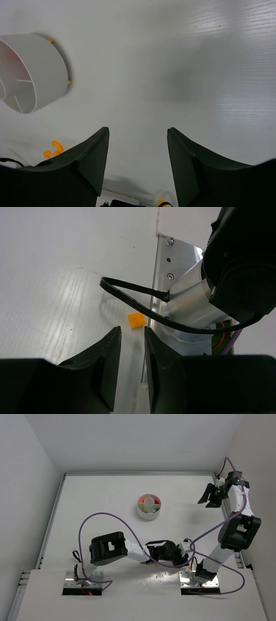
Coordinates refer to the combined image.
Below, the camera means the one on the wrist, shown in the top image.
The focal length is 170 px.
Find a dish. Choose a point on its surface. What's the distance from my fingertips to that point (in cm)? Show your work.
Where the fingertips would meet: at (138, 130), depth ≈ 14.9 cm
Dish: at (38, 69), depth ≈ 28.8 cm
Ahead = object depth − fingertip depth = 28.8 − 14.9 = 13.9 cm
Right of the fingertips ≈ -17.2 cm
Down from the fingertips ≈ -8.4 cm
Distance = √(ahead² + right² + down²) = √(13.9² + (-17.2)² + (-8.4)²) = 23.7 cm
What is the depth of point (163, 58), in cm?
26.6
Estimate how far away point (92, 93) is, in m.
0.364
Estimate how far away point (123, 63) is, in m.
0.301
